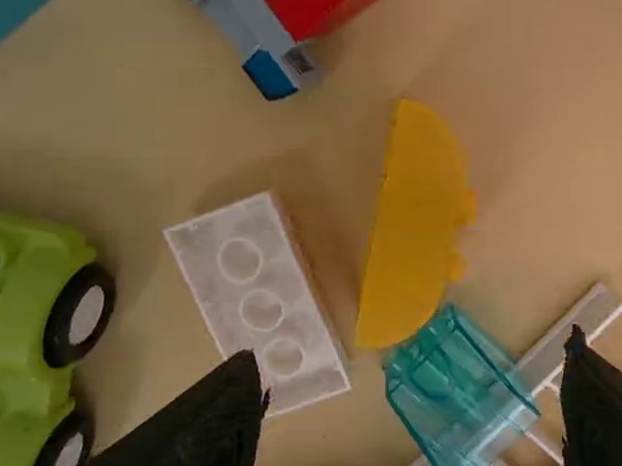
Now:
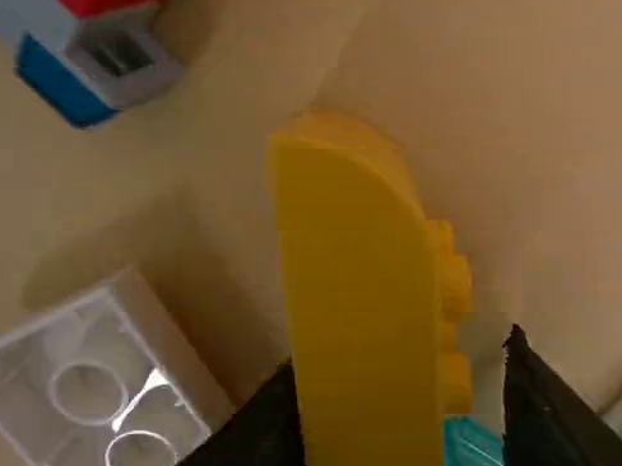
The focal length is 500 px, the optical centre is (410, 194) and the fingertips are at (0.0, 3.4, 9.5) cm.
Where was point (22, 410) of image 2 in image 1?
[198, 267]
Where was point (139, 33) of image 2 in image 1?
[305, 54]
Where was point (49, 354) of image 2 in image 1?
[219, 233]
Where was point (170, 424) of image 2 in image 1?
[284, 286]
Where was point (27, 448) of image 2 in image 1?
[196, 294]
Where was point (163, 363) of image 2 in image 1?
[289, 245]
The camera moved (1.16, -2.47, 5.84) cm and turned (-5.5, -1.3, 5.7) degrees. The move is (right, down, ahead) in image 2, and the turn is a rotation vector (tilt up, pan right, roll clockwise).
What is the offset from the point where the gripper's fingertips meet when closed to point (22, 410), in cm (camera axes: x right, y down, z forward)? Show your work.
In image 1: (198, 267)
Lens distortion: small
Without the rotation = (198, 267) rotated by (5.5, 1.3, -5.7) degrees = (219, 238)
Disparity in x = 219 - 22 = 197 px
Pixels from centre = 219 - 410 = -191 px
Depth = (focal length * move right - pixels from centre * move ahead) / disparity = (500 * 1.16 - (-191) * 5.84) / 197 = (580 - (-1115.44)) / 197 = 1695.44 / 197 = 8.6 cm
Right of the camera = (x - centre x) * depth / focal length = (22 - 410) * 8.6 / 500 = -6.7 cm
Down from the camera = (y - centre y) * depth / focal length = (410 - 194) * 8.6 / 500 = 3.7 cm
Offset = (right, down, depth) - fingertips = (-6.7, 3.7, 8.6) - (0.0, 3.4, 9.5) = (-6.7, 0.3, -0.9) cm
Would the fingertips close on that exact spot? no
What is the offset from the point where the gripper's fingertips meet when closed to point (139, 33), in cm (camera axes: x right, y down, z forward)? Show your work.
In image 1: (305, 54)
Lens distortion: small
Without the rotation = (305, 54) rotated by (5.5, 1.3, -5.7) degrees = (298, 13)
Disparity in x = 298 - 139 = 159 px
Pixels from centre = 298 - 410 = -112 px
Depth = (focal length * move right - pixels from centre * move ahead) / disparity = (500 * 1.16 - (-112) * 5.84) / 159 = (580 - (-654.08)) / 159 = 1234.08 / 159 = 7.8 cm
Right of the camera = (x - centre x) * depth / focal length = (139 - 410) * 7.8 / 500 = -4.2 cm
Down from the camera = (y - centre y) * depth / focal length = (33 - 194) * 7.8 / 500 = -2.5 cm
Offset = (right, down, depth) - fingertips = (-4.2, -2.5, 7.8) - (0.0, 3.4, 9.5) = (-4.2, -5.9, -1.7) cm
Would the fingertips close on that exact spot? no
